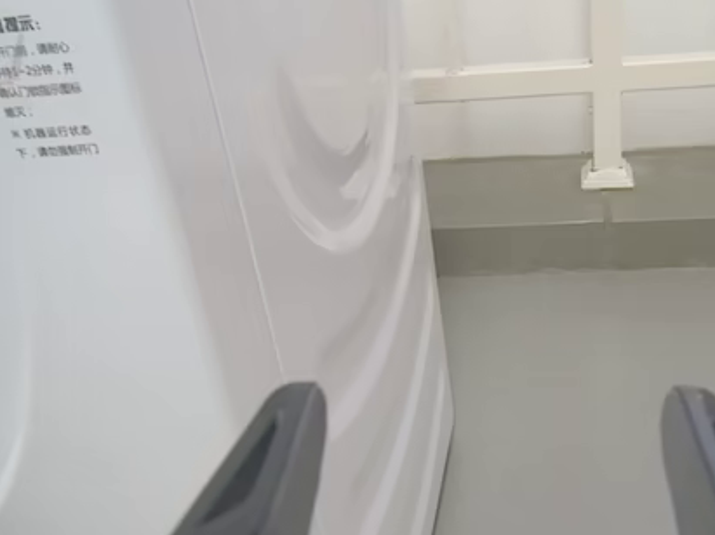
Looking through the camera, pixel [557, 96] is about 48.8 in away.
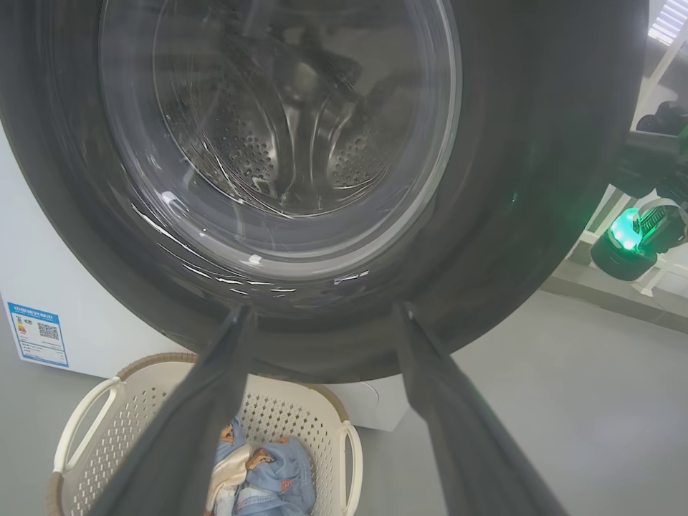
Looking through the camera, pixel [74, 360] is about 19.2 in away.
